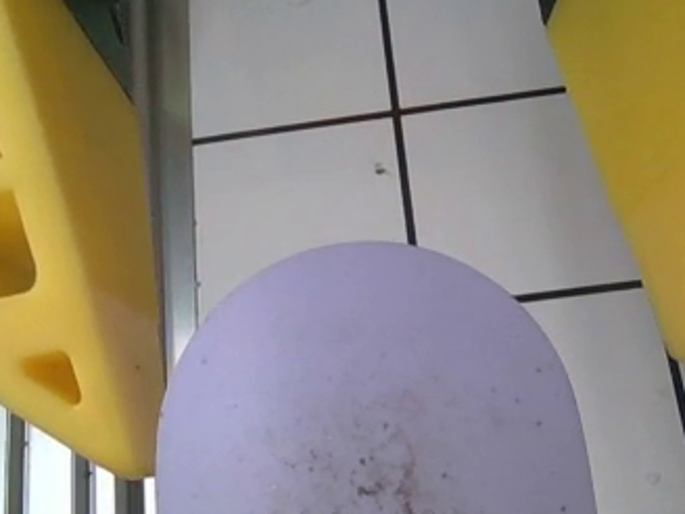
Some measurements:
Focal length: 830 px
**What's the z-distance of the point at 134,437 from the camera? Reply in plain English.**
It's about 86 mm away.

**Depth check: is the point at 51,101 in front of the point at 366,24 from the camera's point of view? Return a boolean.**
True

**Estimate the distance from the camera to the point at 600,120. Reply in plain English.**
I'd estimate 109 mm.

